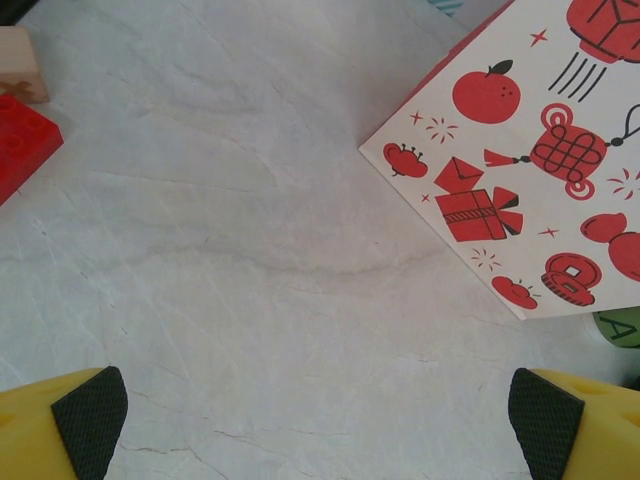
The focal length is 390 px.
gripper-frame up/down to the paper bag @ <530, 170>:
up 0.3 centimetres
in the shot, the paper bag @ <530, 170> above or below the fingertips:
above
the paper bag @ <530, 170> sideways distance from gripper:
right 13.9 centimetres
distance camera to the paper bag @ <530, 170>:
25.1 centimetres
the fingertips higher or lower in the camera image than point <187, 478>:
higher
